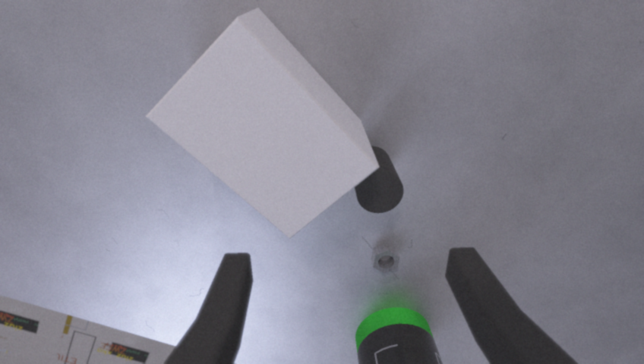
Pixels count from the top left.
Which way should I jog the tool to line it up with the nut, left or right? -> Right
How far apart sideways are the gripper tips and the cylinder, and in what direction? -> Right: 23 millimeters
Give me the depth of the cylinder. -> Around 195 millimeters
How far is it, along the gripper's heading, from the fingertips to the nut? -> Around 111 millimeters
